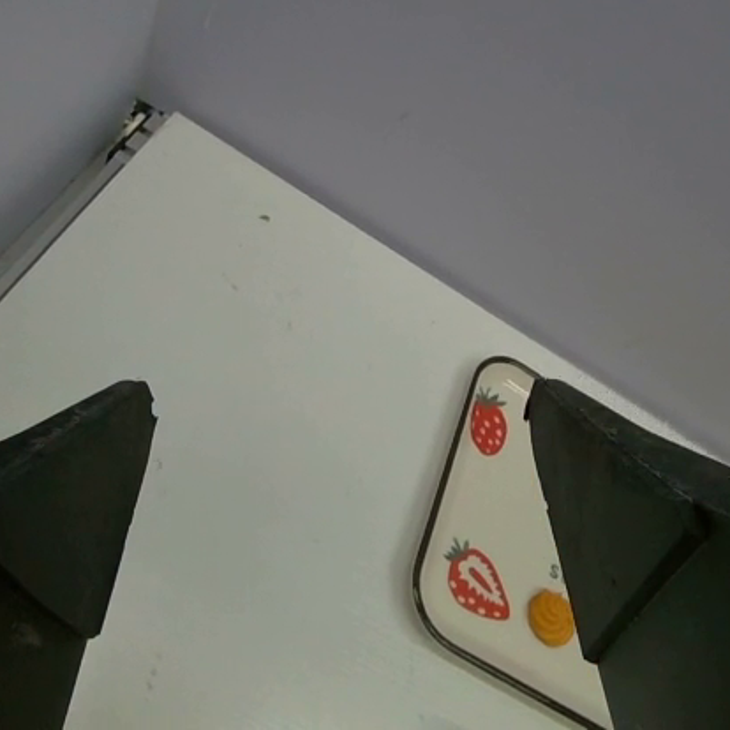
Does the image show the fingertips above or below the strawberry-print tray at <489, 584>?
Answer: The fingertips appear above the strawberry-print tray at <489, 584> in the image.
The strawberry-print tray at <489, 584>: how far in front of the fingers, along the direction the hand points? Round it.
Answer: Close to 9 centimeters.
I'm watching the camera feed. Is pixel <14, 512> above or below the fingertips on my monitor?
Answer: In the photo, pixel <14, 512> is below the fingertips.
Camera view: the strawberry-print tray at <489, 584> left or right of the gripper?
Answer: The answer is right.
